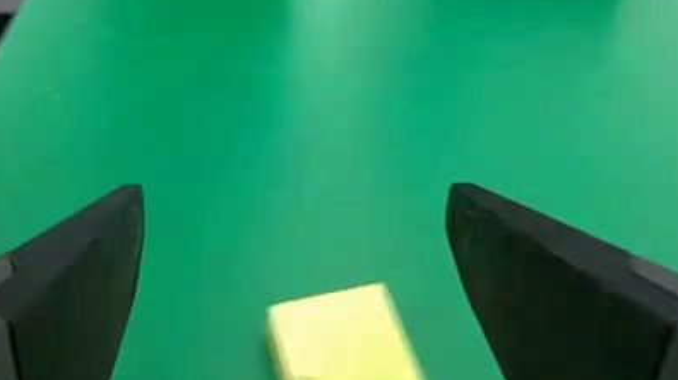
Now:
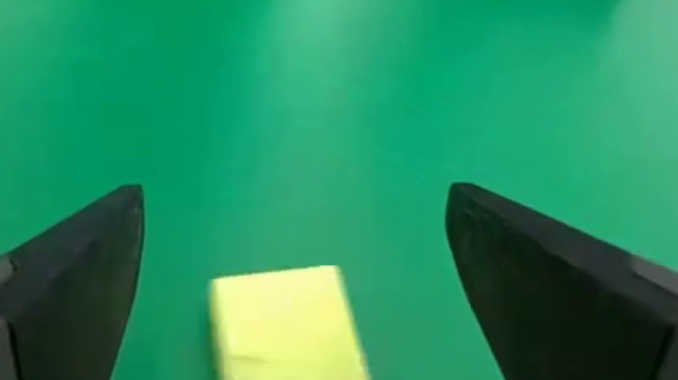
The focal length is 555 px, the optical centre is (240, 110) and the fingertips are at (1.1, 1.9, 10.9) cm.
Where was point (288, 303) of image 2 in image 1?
[341, 323]
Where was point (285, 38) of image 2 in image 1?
[301, 67]
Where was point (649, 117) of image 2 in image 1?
[660, 113]
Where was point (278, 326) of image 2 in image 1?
[333, 345]
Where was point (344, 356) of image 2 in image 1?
[399, 369]
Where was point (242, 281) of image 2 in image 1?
[296, 305]
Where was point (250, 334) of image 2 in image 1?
[307, 355]
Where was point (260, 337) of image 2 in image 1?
[317, 357]
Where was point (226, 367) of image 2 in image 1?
out of view
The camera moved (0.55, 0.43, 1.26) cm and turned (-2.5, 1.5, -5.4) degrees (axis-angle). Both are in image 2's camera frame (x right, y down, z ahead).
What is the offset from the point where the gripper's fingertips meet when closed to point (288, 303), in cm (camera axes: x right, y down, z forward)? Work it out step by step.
In image 1: (341, 323)
Lens distortion: small
With the camera's turn undone = (341, 323) rotated by (2.5, -1.5, 5.4) degrees = (306, 303)
Disparity in x = 306 - 288 = 18 px
Pixels from centre = 306 - 240 = 66 px
Depth = (focal length · move right - pixels from centre · move ahead) / disparity = (555 · 0.55 - 66 · 1.26) / 18 = (305.25 - 83.16) / 18 = 222.09 / 18 = 12.3 cm
Right of the camera = (x - centre x) · depth / focal length = (288 - 240) · 12.3 / 555 = 1.1 cm
Down from the camera = (y - centre y) · depth / focal length = (303 - 110) · 12.3 / 555 = 4.3 cm
From the fingertips = (right, down, depth) - fingertips = (1.1, 4.3, 12.3) - (1.1, 1.9, 10.9) = (0.0, 2.4, 1.4) cm
Would closing now pinch that exact spot? no
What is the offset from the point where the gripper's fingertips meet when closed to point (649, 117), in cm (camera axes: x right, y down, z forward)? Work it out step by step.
In image 1: (660, 113)
Lens distortion: small, but the point shifts too little to triangulate reliably
Estimated depth ≈ 20.2 cm
Right of the camera ≈ 15.1 cm
Down from the camera ≈ 0.2 cm
From the fingertips = (right, down, depth) - fingertips = (15.1, 0.2, 20.2) - (1.1, 1.9, 10.9) = (14.0, -1.7, 9.3) cm
Would closing now pinch that exact spot? no
